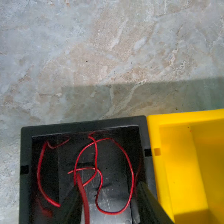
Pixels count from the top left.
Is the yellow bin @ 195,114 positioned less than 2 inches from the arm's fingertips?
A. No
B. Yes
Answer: A. No
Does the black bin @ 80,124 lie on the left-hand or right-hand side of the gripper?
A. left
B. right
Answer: A. left
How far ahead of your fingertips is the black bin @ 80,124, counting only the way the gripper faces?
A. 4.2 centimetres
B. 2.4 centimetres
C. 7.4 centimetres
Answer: A. 4.2 centimetres
